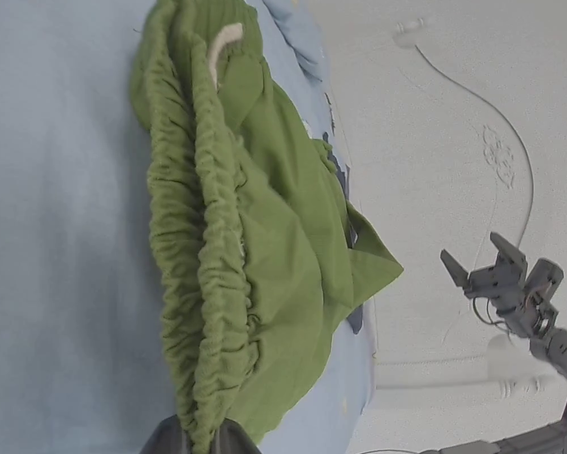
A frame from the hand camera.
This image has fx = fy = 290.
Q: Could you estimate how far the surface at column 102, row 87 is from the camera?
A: Somewhere near 10.2 cm.
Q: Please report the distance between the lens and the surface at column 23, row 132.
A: I'd say 6.6 cm.
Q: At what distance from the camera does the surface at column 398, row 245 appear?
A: Roughly 96.0 cm.
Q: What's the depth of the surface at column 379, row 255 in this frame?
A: Depth: 37.8 cm.
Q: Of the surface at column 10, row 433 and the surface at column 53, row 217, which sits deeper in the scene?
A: The surface at column 53, row 217 is the farther one.
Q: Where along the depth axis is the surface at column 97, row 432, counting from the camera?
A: 6.7 cm from the camera.
